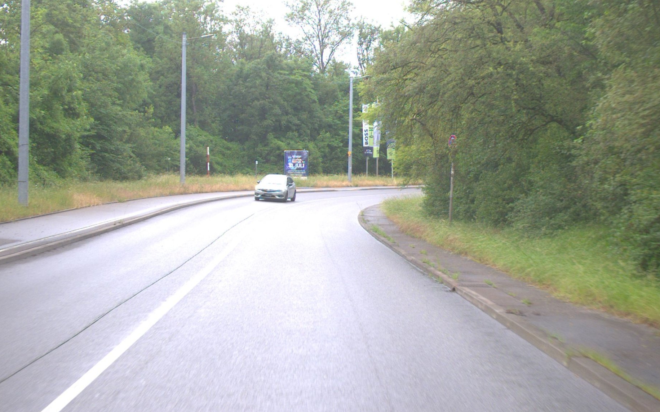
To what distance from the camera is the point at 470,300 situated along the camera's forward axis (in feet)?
57.0

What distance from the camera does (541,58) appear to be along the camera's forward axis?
29004mm

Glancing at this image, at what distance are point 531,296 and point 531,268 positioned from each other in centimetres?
354

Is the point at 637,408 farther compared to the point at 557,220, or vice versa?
the point at 557,220

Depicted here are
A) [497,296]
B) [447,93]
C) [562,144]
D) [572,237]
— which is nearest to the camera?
[497,296]

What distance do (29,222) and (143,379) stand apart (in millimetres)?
24659

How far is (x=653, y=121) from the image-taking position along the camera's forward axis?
18.6 m

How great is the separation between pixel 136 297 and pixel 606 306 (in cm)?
620

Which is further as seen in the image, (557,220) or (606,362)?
(557,220)

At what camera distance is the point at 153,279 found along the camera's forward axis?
63.2 feet

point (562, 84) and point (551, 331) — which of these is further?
point (562, 84)

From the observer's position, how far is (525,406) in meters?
8.84

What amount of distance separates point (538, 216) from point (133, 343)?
2005 centimetres

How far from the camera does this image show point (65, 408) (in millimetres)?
8493

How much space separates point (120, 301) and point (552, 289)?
662cm

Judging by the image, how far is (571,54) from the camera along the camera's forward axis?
29990 millimetres

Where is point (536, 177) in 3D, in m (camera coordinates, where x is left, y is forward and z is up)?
(-5.72, 34.15, 0.79)

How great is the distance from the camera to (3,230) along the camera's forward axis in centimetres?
2957

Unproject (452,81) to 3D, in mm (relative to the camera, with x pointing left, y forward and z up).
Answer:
(-3600, 36210, 3619)

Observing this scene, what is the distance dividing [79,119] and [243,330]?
41.2m

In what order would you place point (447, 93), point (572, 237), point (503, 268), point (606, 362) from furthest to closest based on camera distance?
1. point (447, 93)
2. point (572, 237)
3. point (503, 268)
4. point (606, 362)

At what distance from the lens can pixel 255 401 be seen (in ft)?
29.3

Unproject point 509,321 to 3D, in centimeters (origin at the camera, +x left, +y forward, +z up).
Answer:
(-206, 1423, -132)
